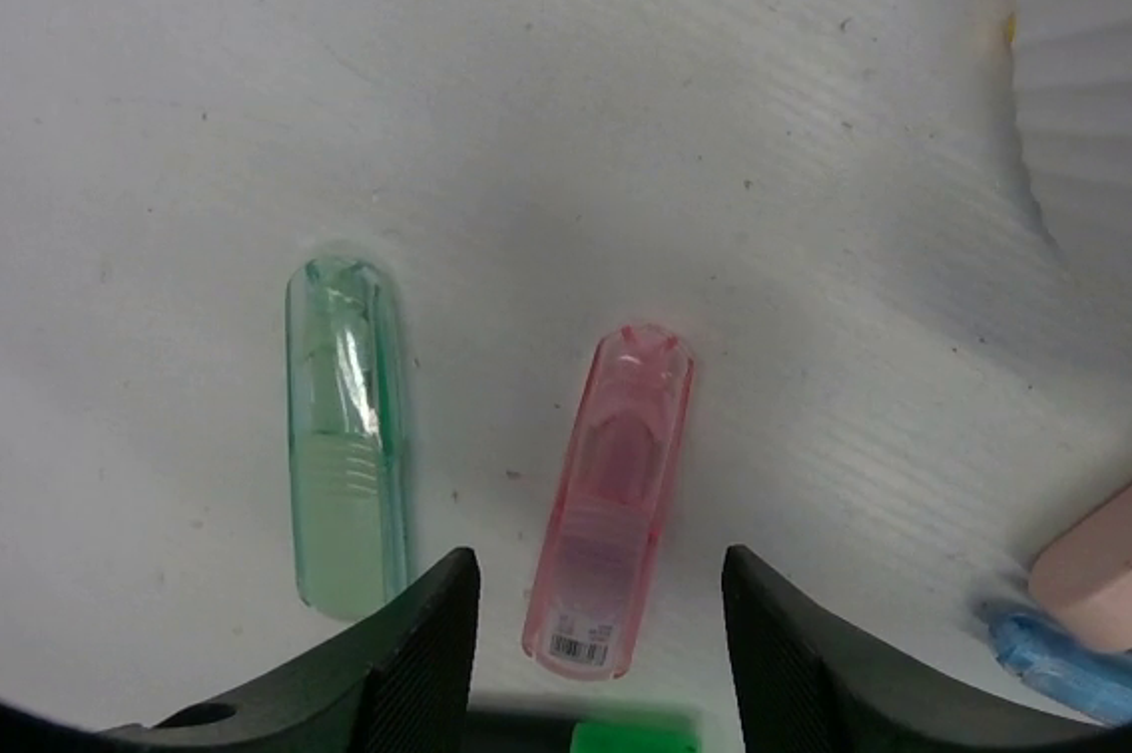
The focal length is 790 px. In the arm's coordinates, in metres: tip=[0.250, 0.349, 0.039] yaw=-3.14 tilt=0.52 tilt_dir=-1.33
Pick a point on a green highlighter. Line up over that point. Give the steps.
Green highlighter: pixel (347, 439)
Spot straight below the gripper: (615, 503)
Offset right in the image ~ -0.059 m
Offset up in the image ~ 0.011 m
Image right, in the arm's axes = (cos(yaw), sin(yaw)) = (cos(-3.14), sin(-3.14)) = (-1.000, -0.002)
Image up, in the arm's axes = (-sin(yaw), cos(yaw)) = (0.002, -1.000)
Move = offset right * image right + offset up * image up = -0.059 * (-1.000, -0.002) + 0.011 * (0.002, -1.000) = (0.059, -0.011) m
Target = tip + move = (0.250, 0.349) + (0.059, -0.011) = (0.309, 0.338) m
Length of the move = sqrt(0.059**2 + (-0.011)**2) = 0.060 m
Lined up before the move (within 0.02 m)? 0.060 >= 0.02, so no
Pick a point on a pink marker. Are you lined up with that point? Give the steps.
Pink marker: pixel (590, 584)
Spot straight below the gripper: (615, 503)
Offset right in the image ~ -0.006 m
Offset up in the image ~ -0.020 m
Image right, in the arm's axes = (cos(yaw), sin(yaw)) = (cos(-3.14), sin(-3.14)) = (-1.000, -0.002)
Image up, in the arm's axes = (-sin(yaw), cos(yaw)) = (0.002, -1.000)
Move = offset right * image right + offset up * image up = -0.006 * (-1.000, -0.002) + (-0.020) * (0.002, -1.000) = (0.006, 0.020) m
Target = tip + move = (0.250, 0.349) + (0.006, 0.020) = (0.256, 0.369) m
Length of the move = sqrt(0.006**2 + 0.020**2) = 0.021 m
Lined up (within 0.02 m)? 0.021 >= 0.02, so no
